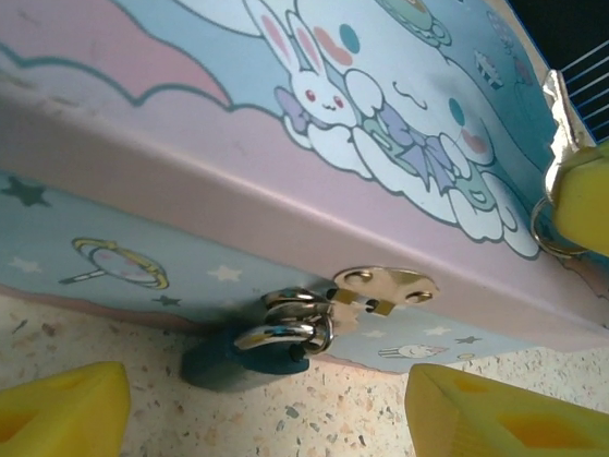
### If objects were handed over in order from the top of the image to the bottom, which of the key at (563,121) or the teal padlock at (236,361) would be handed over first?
The key.

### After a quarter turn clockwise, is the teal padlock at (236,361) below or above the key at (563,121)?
Above.

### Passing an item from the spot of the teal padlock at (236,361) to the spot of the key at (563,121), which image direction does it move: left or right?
Right.

